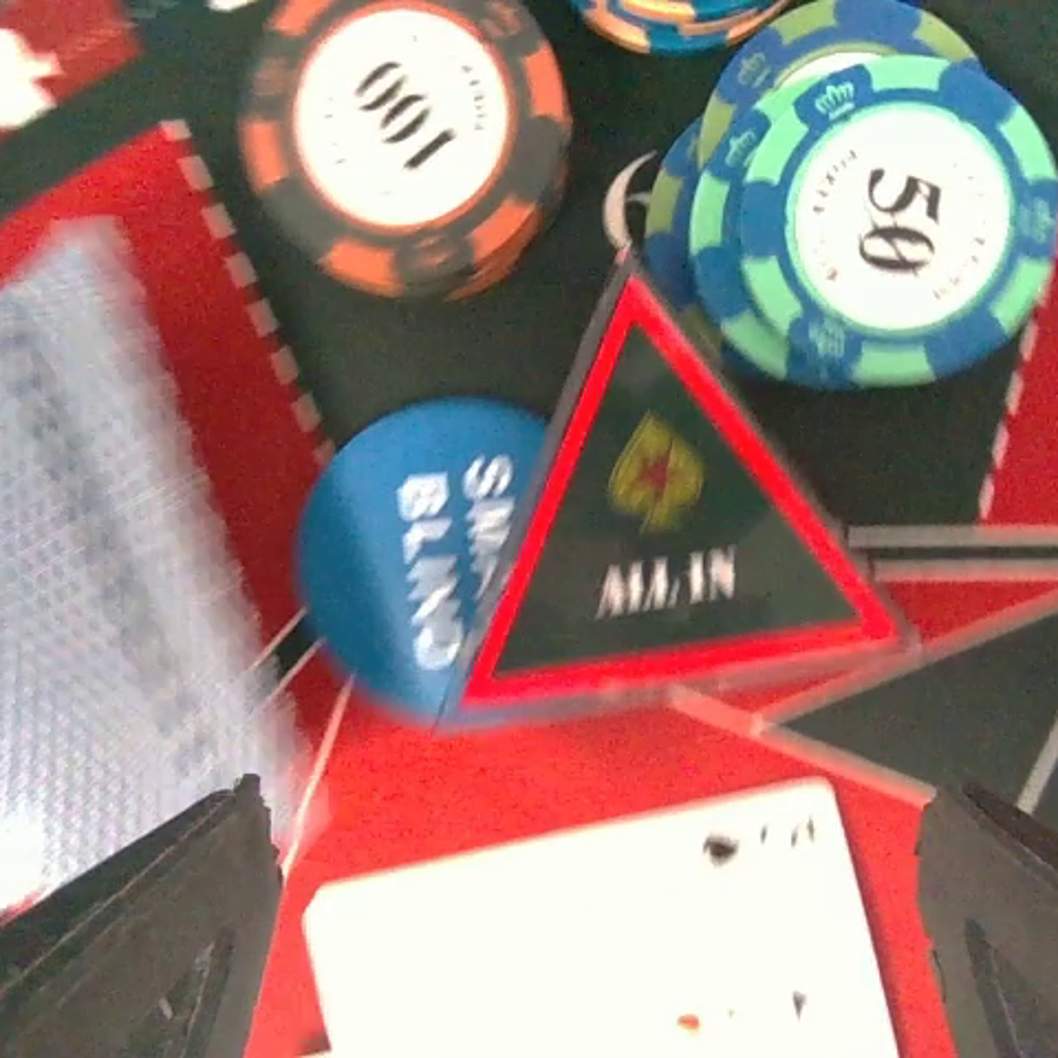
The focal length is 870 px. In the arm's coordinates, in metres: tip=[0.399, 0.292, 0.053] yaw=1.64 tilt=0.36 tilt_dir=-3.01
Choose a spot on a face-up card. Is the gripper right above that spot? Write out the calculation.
Face-up card: at (699, 926)
Spot straight below the gripper: (600, 725)
Offset right in the picture ≈ 0.016 m
Offset up in the picture ≈ -0.031 m
Picture right, in the arm's axes = (cos(yaw), sin(yaw)) = (cos(1.64), sin(1.64)) = (-0.069, 0.998)
Picture up, in the arm's axes = (-sin(yaw), cos(yaw)) = (-0.998, -0.069)
Move = offset right * picture right + offset up * picture up = 0.016 * (-0.069, 0.998) + (-0.031) * (-0.998, -0.069) = (0.030, 0.018) m
New position = tip + move = (0.399, 0.292) + (0.030, 0.018) = (0.429, 0.310) m
Length of the move = sqrt(0.030^2 + 0.018^2) = 0.035 m
Lined up (within 0.02 m)? 0.035 >= 0.02, so no
